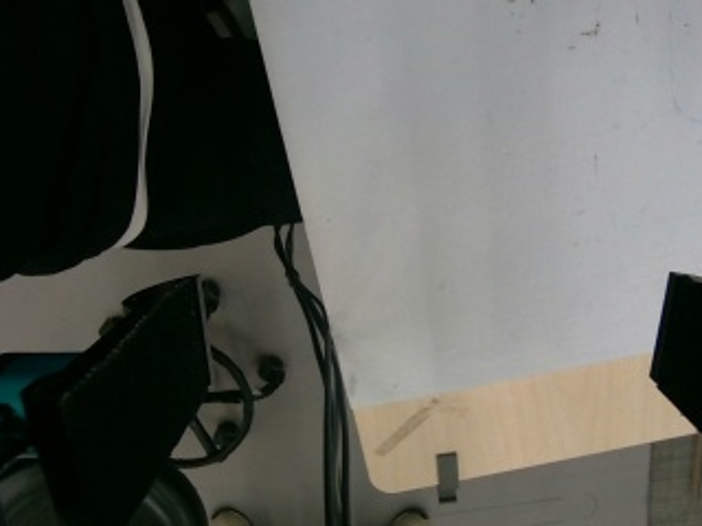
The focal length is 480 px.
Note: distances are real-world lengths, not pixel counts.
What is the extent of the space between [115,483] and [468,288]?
34.7 centimetres

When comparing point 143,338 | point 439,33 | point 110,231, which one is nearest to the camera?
point 143,338

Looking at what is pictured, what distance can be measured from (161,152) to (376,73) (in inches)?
9.16

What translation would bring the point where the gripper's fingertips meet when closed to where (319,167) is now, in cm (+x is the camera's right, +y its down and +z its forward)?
(-3.9, -7.9, 25.6)

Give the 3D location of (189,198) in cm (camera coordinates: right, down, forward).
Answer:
(-16.2, -6.6, 49.2)

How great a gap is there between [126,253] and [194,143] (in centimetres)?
71.6

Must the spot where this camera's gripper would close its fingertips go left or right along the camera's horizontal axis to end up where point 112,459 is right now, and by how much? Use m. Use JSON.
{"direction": "left", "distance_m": 0.051}

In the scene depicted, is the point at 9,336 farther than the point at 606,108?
Yes

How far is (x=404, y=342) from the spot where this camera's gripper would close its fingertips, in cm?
30.5

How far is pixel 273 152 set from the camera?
0.50 m

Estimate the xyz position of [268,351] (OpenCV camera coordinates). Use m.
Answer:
(-0.192, 0.210, 1.142)

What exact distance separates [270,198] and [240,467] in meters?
0.95

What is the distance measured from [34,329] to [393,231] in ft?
3.59

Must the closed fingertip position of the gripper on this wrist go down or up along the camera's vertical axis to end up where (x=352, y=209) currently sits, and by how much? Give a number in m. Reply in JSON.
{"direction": "up", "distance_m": 0.049}

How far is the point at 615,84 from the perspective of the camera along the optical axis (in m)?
0.35

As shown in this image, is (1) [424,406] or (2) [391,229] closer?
(2) [391,229]

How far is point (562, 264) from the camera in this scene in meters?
0.39

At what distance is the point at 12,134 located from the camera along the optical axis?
320mm

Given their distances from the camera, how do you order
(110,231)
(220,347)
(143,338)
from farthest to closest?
(220,347), (110,231), (143,338)

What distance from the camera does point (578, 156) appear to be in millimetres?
361

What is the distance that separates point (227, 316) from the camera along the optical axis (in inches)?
44.19

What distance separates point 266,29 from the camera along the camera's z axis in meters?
0.34

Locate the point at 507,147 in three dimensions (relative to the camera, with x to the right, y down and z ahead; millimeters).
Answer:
(121, -89, 360)

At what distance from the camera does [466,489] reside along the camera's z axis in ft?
4.10

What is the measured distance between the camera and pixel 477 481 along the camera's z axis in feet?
4.10

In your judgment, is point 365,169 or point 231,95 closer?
point 365,169

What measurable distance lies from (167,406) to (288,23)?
12.60 inches
